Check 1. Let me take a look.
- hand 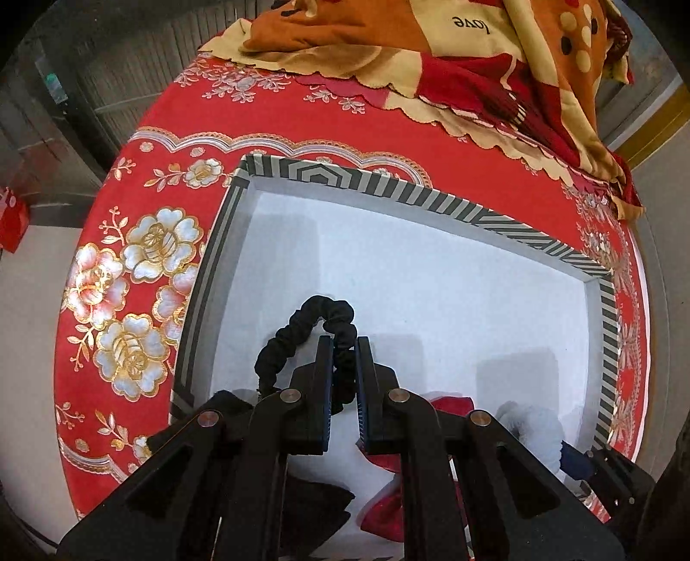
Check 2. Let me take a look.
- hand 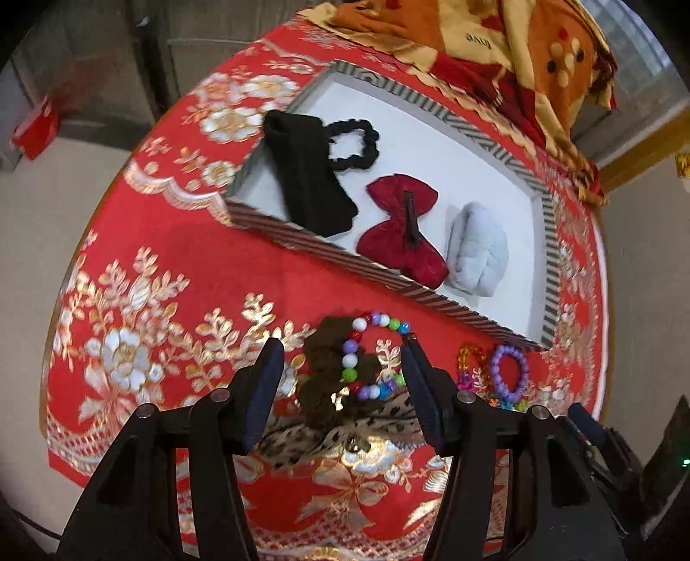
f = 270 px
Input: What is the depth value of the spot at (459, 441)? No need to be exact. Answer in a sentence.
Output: The z-distance from the camera to the spot at (459, 441) is 6 cm.
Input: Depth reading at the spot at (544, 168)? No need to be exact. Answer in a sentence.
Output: The spot at (544, 168) lies at roughly 36 cm from the camera.
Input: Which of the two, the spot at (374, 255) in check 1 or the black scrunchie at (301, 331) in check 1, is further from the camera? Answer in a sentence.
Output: Depth comparison of the spot at (374, 255) in check 1 and the black scrunchie at (301, 331) in check 1: the farther is the spot at (374, 255) in check 1.
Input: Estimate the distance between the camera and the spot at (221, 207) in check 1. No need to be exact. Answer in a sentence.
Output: Relative to the camera, the spot at (221, 207) in check 1 sits at a depth of 12 cm.
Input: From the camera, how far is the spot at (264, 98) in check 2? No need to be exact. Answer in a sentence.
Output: The distance from the camera to the spot at (264, 98) in check 2 is 23 cm.
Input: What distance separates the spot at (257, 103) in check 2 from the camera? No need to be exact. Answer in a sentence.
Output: The distance from the camera to the spot at (257, 103) in check 2 is 23 cm.
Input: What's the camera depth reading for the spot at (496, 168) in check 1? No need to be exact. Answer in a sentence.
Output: From where the picture was taken, the spot at (496, 168) in check 1 is about 21 cm away.
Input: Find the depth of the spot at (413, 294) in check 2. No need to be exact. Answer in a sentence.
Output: The camera's distance to the spot at (413, 294) in check 2 comes out to 20 cm.
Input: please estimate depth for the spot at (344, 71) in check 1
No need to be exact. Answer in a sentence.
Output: The camera is separated from the spot at (344, 71) in check 1 by 21 cm.
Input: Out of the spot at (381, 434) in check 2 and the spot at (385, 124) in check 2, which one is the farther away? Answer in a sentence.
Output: Comparing the spot at (385, 124) in check 2 and the spot at (381, 434) in check 2, the more distant object is the spot at (385, 124) in check 2.
